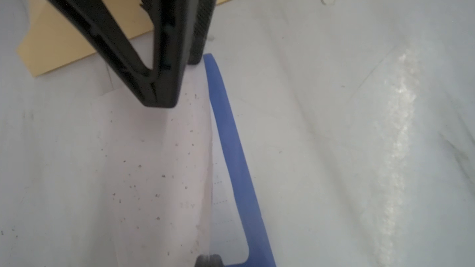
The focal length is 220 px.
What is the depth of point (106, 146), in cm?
13.9
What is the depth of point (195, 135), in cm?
12.5
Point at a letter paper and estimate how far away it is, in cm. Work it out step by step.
Position in the image: (157, 172)
Opposite edges: (112, 216), (250, 177)
Size in the image = sqrt((250 - 112)**2 + (216 - 177)**2) = 143 px
Physical size ~ 8.5 cm
Distance = focal length * physical size / size in the image = 220 * 8.5 / 143 = 13.1 cm
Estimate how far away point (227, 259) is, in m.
0.12
